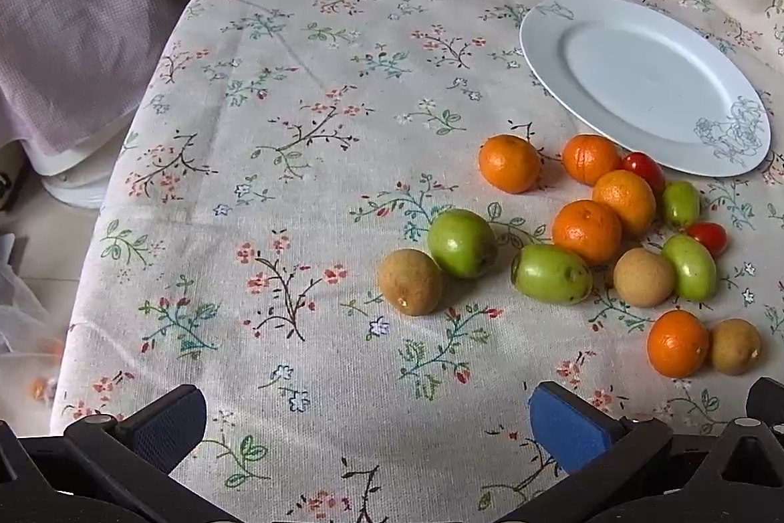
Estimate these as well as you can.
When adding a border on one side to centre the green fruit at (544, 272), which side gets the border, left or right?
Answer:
right
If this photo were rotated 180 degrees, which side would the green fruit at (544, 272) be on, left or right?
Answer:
left
